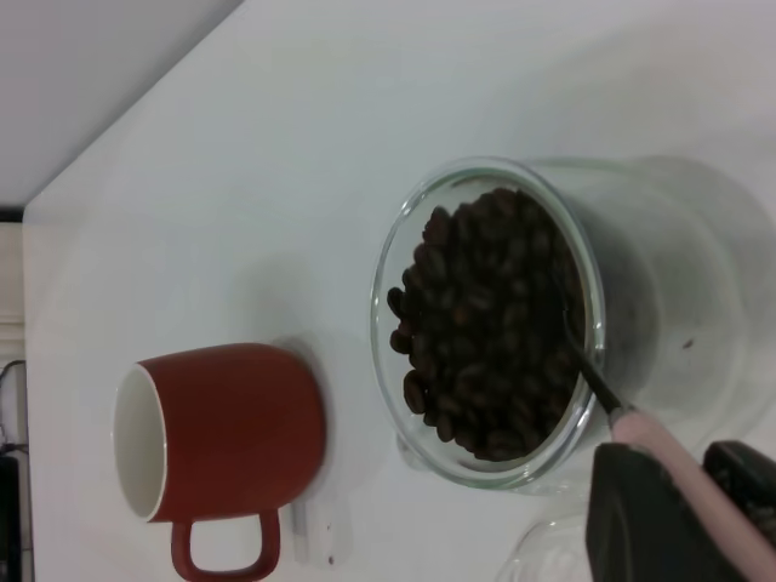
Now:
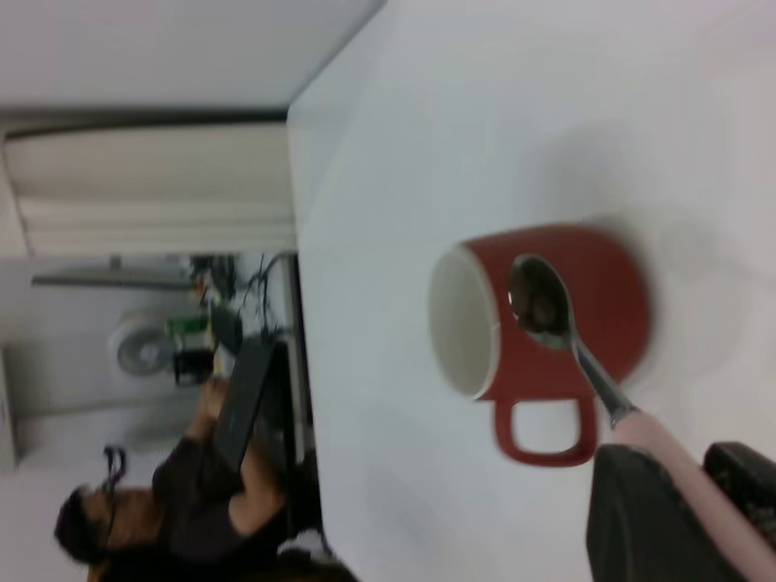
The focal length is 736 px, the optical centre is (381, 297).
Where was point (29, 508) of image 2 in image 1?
out of view
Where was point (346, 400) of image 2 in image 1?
[65, 524]
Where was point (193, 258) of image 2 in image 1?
out of view
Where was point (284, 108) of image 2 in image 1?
[21, 205]
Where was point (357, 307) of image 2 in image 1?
[80, 421]
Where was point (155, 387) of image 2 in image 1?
out of view
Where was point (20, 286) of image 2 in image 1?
out of view
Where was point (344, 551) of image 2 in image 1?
out of view
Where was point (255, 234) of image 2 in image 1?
out of view
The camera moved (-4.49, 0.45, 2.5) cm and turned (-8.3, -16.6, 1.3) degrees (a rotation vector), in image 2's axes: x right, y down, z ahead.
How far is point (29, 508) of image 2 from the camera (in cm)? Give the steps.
Match in image 1: out of view, so can't triangulate
Depth by eye ≈ 294.2 cm
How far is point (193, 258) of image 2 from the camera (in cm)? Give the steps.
Match in image 1: out of view, so can't triangulate
Depth by eye ≈ 223.6 cm
